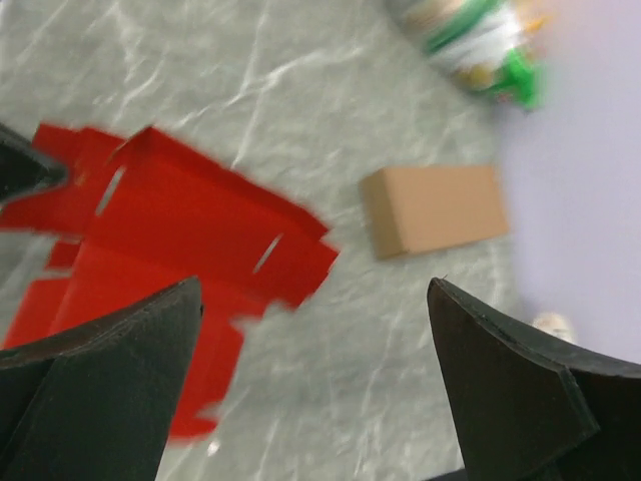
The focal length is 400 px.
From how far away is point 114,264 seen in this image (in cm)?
27.1

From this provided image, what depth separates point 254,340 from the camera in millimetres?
356

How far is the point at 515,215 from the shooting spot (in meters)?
0.615

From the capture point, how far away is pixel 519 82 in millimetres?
505

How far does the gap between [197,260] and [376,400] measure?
237mm

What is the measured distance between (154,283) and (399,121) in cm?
36.4

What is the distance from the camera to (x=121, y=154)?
0.236 m

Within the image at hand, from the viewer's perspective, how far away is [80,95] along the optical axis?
1.058 ft

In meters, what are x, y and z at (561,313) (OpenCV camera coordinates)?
(0.325, 0.104, 0.544)

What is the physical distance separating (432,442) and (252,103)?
1.357ft

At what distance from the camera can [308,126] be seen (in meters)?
0.435

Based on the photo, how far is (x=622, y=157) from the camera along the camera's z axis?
492 millimetres

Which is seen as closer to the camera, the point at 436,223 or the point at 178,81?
the point at 178,81

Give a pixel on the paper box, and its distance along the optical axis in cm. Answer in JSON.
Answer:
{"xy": [170, 230], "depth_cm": 28.0}

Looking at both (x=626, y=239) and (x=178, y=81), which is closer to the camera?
(x=178, y=81)

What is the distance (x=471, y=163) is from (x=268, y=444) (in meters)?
0.451

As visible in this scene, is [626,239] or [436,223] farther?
[626,239]

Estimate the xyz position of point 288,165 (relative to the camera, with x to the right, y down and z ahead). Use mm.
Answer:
(-41, -75, 411)
